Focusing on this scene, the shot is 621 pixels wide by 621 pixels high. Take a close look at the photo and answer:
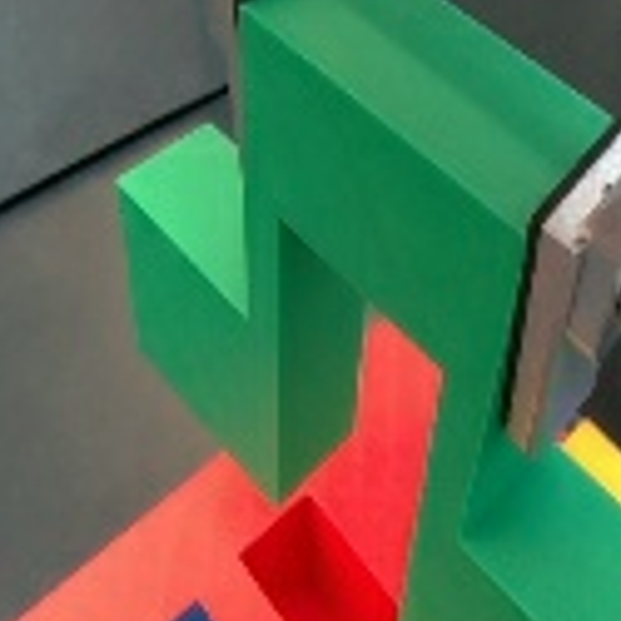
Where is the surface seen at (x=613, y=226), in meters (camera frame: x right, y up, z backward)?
(0.040, 0.008, -0.100)

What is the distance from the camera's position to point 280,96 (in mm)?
138

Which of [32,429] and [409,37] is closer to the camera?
[409,37]

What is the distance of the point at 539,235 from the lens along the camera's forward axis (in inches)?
4.41

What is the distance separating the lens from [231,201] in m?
0.198

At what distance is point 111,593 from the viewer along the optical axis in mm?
270

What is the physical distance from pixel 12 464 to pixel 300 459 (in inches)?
8.67

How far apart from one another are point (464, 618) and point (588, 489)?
3.2 centimetres

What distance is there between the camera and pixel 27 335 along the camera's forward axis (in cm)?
41.1

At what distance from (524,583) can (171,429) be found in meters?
0.264

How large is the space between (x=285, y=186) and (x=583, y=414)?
29.8cm

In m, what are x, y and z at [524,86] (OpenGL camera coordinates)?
(0.035, 0.027, -0.127)

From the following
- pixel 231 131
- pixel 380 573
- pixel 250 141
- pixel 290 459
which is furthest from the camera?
pixel 231 131

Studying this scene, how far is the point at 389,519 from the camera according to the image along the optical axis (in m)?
0.290

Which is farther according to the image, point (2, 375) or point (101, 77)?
point (101, 77)

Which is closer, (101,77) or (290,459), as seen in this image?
(290,459)

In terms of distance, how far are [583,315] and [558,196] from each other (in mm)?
15

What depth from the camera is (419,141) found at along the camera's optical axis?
11.8 cm

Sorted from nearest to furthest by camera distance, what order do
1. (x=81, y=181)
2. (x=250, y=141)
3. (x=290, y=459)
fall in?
(x=250, y=141) < (x=290, y=459) < (x=81, y=181)

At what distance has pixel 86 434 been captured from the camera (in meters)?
0.377

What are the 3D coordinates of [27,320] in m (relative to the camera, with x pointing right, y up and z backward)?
(-0.147, -0.005, -0.417)

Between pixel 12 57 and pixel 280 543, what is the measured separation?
0.291 m

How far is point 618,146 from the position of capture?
0.113 meters
